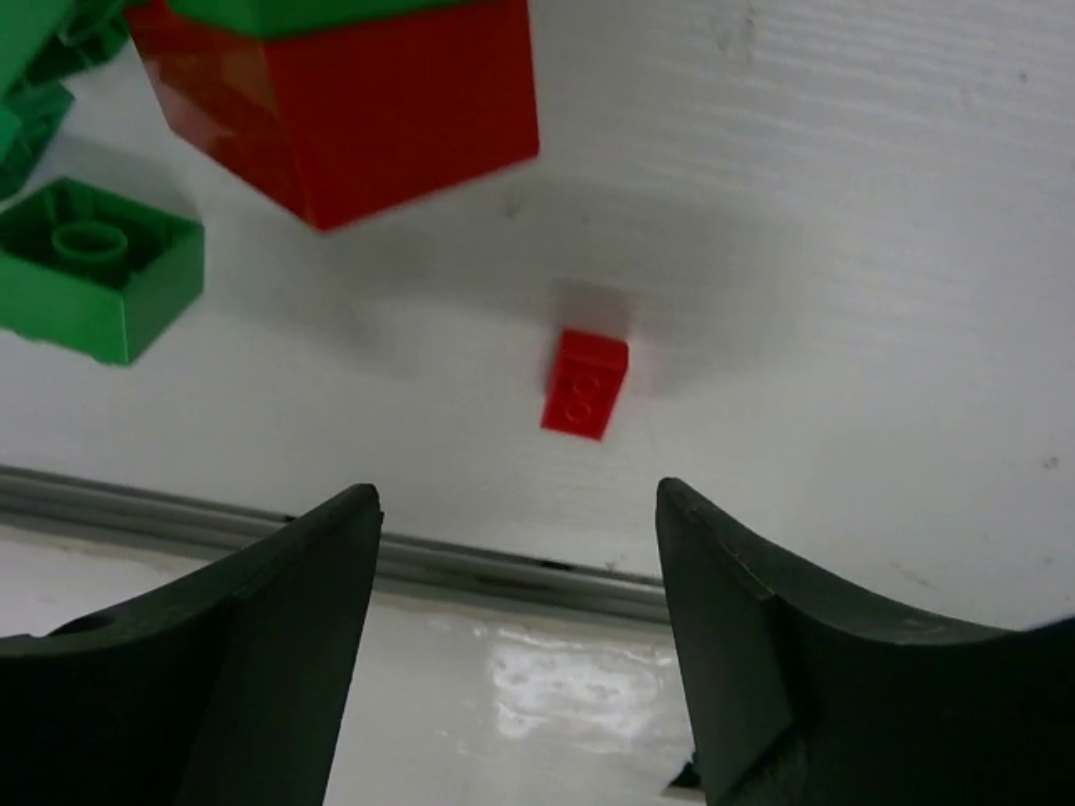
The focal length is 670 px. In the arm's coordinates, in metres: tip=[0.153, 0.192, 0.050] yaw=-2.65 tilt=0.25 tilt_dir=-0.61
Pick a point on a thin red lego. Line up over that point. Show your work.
Thin red lego: pixel (592, 361)
Spot straight below the gripper: (534, 411)
Gap right in the picture ~ 0.015 m
Gap up in the picture ~ 0.023 m
Picture right, in the arm's axes = (cos(yaw), sin(yaw)) = (cos(-2.65), sin(-2.65)) = (-0.882, -0.472)
Picture up, in the arm's axes = (-sin(yaw), cos(yaw)) = (0.472, -0.882)
Move = gap right * picture right + gap up * picture up = 0.015 * (-0.882, -0.472) + 0.023 * (0.472, -0.882) = (-0.002, -0.027) m
New position = tip + move = (0.153, 0.192) + (-0.002, -0.027) = (0.151, 0.165) m
Length of the move = sqrt((-0.002)**2 + (-0.027)**2) = 0.027 m
Lined up already (within 0.02 m)? 0.027 >= 0.02, so no
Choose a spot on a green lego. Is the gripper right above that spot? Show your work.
Green lego: pixel (103, 269)
Spot straight below the gripper: (534, 411)
Gap right in the picture ~ -0.084 m
Gap up in the picture ~ 0.049 m
Picture right, in the arm's axes = (cos(yaw), sin(yaw)) = (cos(-2.65), sin(-2.65)) = (-0.882, -0.472)
Picture up, in the arm's axes = (-sin(yaw), cos(yaw)) = (0.472, -0.882)
Move = gap right * picture right + gap up * picture up = -0.084 * (-0.882, -0.472) + 0.049 * (0.472, -0.882) = (0.097, -0.004) m
New position = tip + move = (0.153, 0.192) + (0.097, -0.004) = (0.250, 0.188) m
Length of the move = sqrt(0.097**2 + (-0.004)**2) = 0.097 m
Lined up (within 0.02 m)? 0.097 >= 0.02, so no
